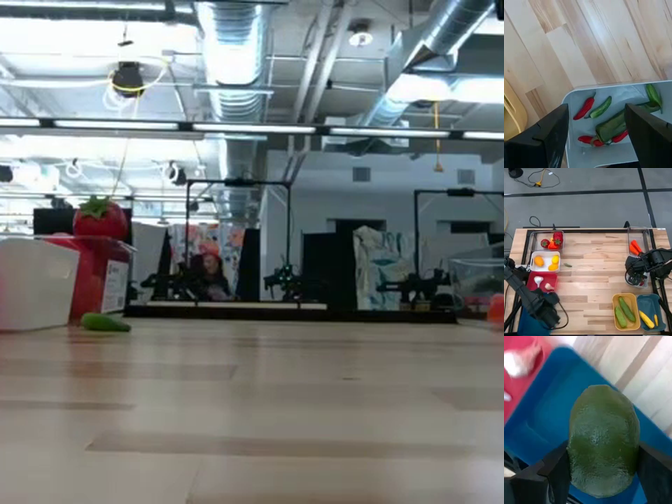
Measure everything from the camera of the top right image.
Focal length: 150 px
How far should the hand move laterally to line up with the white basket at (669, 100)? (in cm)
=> 14.2 centimetres to the right or so.
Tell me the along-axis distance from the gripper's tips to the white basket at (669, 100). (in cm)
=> 14.5 centimetres ahead.
